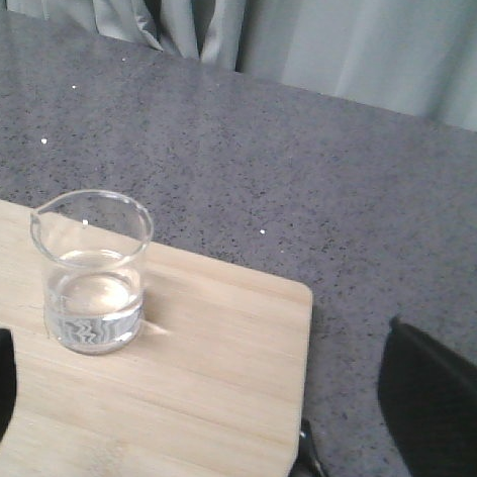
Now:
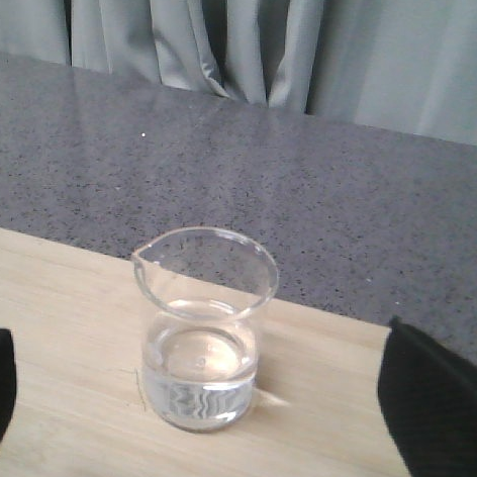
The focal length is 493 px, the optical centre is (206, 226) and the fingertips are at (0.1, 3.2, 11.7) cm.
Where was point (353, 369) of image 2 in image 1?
[227, 305]
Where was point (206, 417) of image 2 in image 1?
[97, 343]
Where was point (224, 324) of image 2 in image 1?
[116, 269]
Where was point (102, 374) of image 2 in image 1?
[14, 309]
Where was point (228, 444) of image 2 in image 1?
[115, 363]
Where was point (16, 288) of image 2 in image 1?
out of view
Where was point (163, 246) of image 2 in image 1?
[58, 205]
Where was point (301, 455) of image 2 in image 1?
[172, 371]
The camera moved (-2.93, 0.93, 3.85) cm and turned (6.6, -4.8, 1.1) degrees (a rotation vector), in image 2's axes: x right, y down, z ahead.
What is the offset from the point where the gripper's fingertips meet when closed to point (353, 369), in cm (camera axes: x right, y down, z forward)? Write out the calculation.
Match in image 1: (227, 305)
Lens distortion: small
Corrected for the turn = (227, 305) rotated by (-6.6, 4.8, -1.1) degrees = (272, 365)
Disparity in x = 272 - 353 = -81 px
Pixels from centre = 272 - 206 = 66 px
Depth = (focal length * move right - pixels from centre * move ahead) / disparity = (493 * (-2.93) - 66 * 3.85) / (-81) = (-1444.49 - 254.1) / (-81) = -1698.59 / (-81) = 21.0 cm
Right of the camera = (x - centre x) * depth / focal length = (353 - 206) * 21.0 / 493 = 6.3 cm
Down from the camera = (y - centre y) * depth / focal length = (369 - 226) * 21.0 / 493 = 6.1 cm
Offset = (right, down, depth) - fingertips = (6.3, 6.1, 21.0) - (0.1, 3.2, 11.7) = (6.2, 2.9, 9.3) cm
Between the fingers? no
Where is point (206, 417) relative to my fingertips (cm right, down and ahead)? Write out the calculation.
Match in image 1: (97, 343)
Lens distortion: small
Corrected for the turn = (97, 343) rotated by (-6.6, 4.8, -1.1) degrees = (139, 404)
Disparity in x = 139 - 206 = -67 px
Pixels from centre = 139 - 206 = -67 px
Depth = (focal length * move right - pixels from centre * move ahead) / disparity = (493 * (-2.93) - (-67) * 3.85) / (-67) = (-1444.49 - (-257.95)) / (-67) = -1186.54 / (-67) = 17.7 cm
Right of the camera = (x - centre x) * depth / focal length = (206 - 206) * 17.7 / 493 = 0.0 cm
Down from the camera = (y - centre y) * depth / focal length = (417 - 226) * 17.7 / 493 = 6.9 cm
Offset = (right, down, depth) - fingertips = (0.0, 6.9, 17.7) - (0.1, 3.2, 11.7) = (-0.1, 3.7, 6.0) cm
Between the fingers? no
